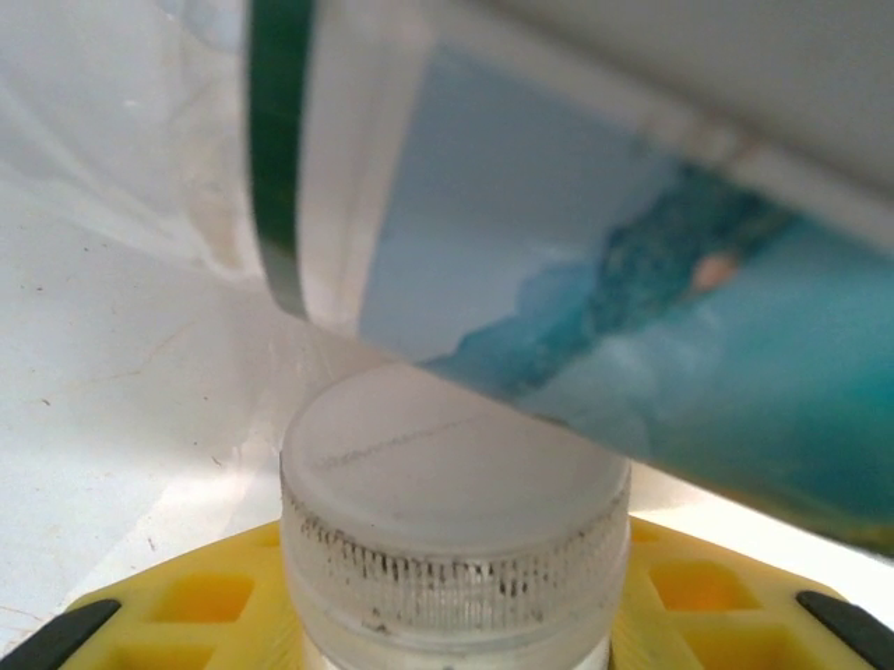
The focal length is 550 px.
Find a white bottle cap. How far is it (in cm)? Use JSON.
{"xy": [456, 489], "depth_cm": 5.8}
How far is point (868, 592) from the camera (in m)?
0.095
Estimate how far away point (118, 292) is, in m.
0.087
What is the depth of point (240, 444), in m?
0.099
